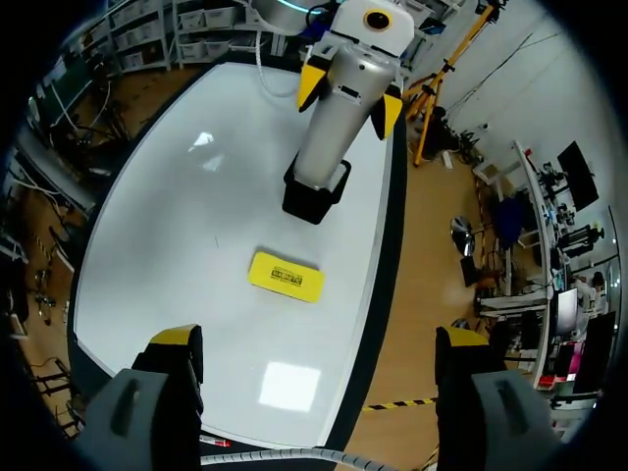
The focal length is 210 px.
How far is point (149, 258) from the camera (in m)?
0.27
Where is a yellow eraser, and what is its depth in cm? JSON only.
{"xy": [288, 279], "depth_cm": 29.5}
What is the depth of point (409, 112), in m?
1.42
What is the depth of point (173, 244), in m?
0.29
